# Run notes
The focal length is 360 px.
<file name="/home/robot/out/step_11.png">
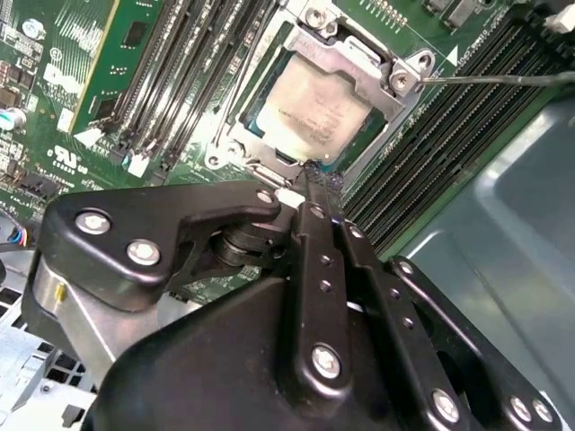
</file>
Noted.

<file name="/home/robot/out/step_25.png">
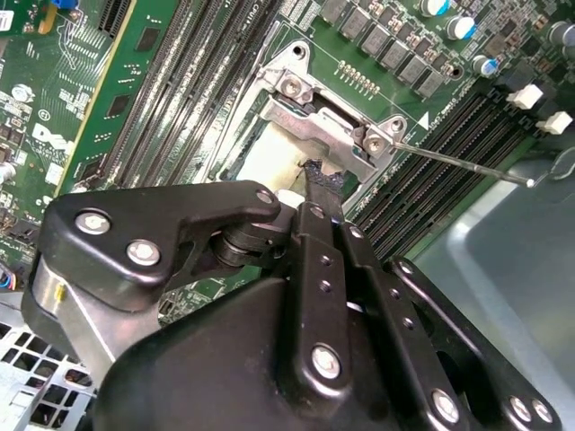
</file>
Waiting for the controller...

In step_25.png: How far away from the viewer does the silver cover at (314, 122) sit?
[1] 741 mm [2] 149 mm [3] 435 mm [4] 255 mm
2
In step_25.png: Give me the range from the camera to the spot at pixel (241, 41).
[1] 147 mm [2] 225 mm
1
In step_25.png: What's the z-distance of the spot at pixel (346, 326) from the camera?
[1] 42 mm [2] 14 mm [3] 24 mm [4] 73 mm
4
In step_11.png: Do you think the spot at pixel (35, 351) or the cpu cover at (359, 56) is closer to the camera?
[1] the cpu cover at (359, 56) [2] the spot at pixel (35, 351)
1
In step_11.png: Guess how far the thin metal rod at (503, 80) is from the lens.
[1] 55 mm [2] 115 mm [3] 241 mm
2
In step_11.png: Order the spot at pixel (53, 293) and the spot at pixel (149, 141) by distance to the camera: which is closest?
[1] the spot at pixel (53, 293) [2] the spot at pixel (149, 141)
1
